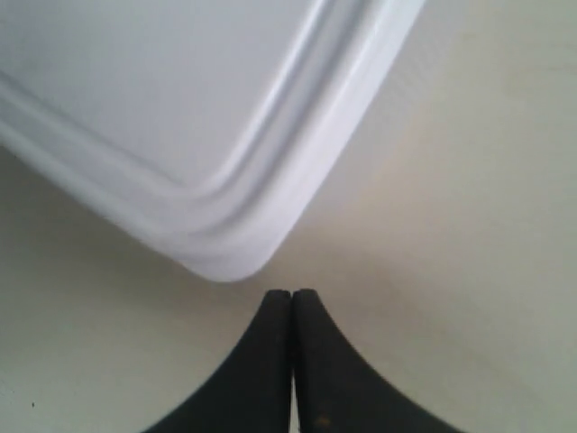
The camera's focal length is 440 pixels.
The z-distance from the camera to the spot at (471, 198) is 126 mm.
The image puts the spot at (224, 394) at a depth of 70 mm.
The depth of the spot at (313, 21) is 150 mm.
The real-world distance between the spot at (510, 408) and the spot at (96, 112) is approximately 187 mm.
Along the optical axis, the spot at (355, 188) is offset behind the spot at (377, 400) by 73 mm.
